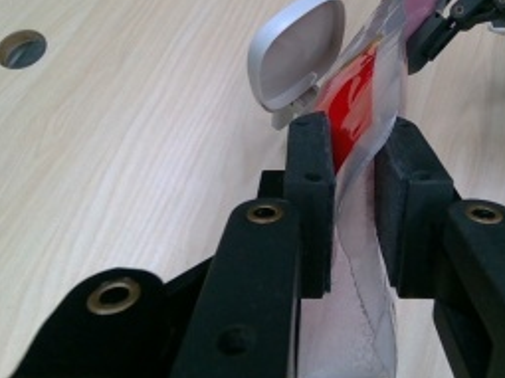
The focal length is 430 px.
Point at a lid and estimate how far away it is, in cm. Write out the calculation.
Position in the image: (296, 52)
Endpoints: (254, 94), (342, 6)
Size in the image = √((342 − 254)² + (94 − 6)²) = 124 px
True size ≈ 7.7 cm
Distance = focal length × true size / size in the image = 430 × 7.7 / 124 = 26.7 cm
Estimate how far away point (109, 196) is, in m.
0.373
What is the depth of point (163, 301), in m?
0.060
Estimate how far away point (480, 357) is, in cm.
6.9
